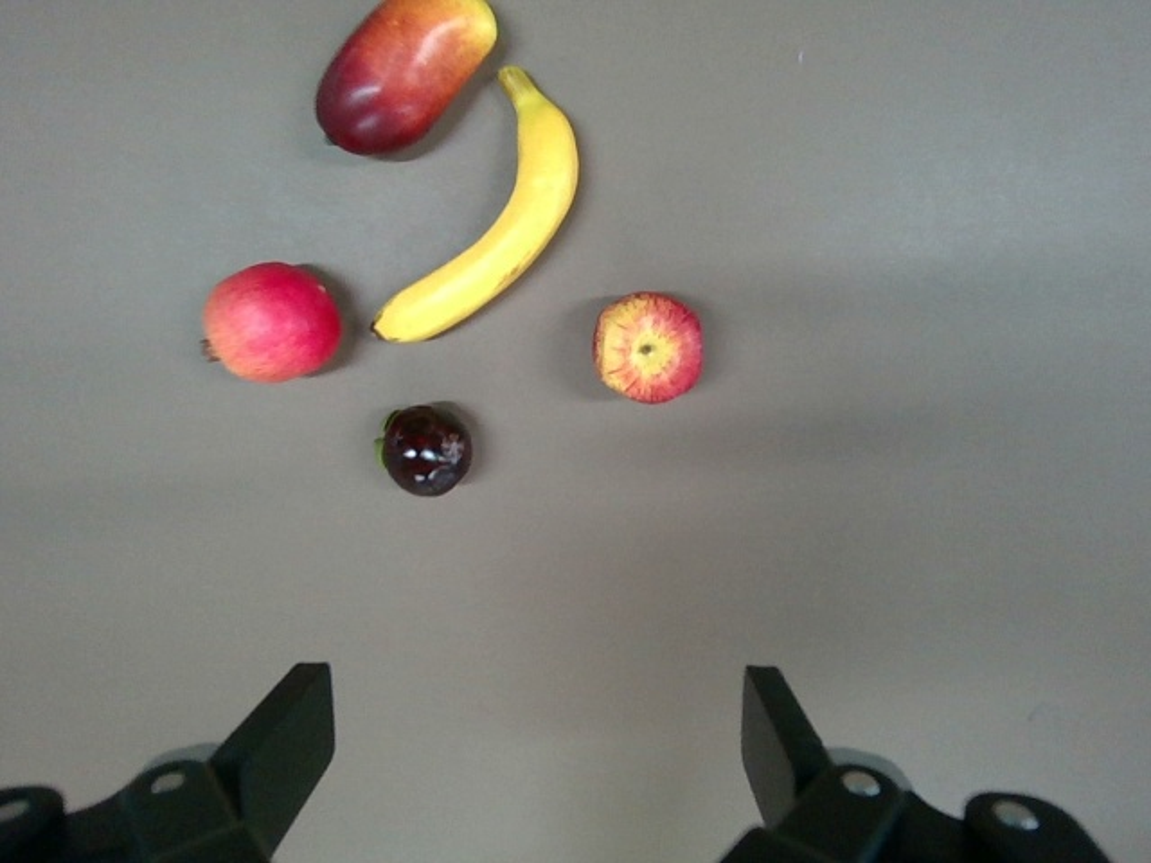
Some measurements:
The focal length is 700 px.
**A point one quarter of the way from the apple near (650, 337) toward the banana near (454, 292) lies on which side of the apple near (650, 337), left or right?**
left

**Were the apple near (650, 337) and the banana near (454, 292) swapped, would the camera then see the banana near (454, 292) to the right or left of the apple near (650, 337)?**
right

